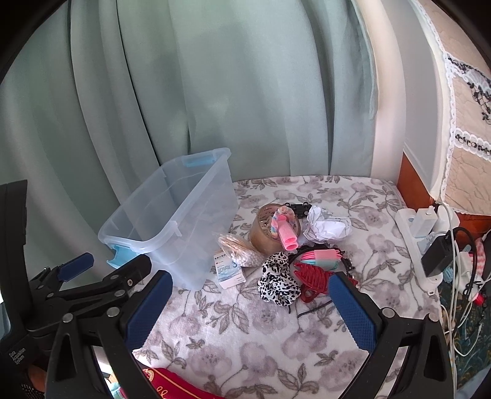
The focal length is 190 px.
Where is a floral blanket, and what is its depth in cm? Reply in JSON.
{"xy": [275, 344], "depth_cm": 22.4}
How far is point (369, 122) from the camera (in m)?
0.341
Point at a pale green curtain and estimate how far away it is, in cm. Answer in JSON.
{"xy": [184, 92], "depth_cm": 35.7}
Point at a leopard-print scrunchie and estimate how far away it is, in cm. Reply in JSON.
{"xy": [277, 283], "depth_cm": 25.6}
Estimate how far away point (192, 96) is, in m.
0.363
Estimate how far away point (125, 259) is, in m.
0.253
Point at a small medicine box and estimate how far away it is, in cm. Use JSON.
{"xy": [228, 270], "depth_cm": 31.9}
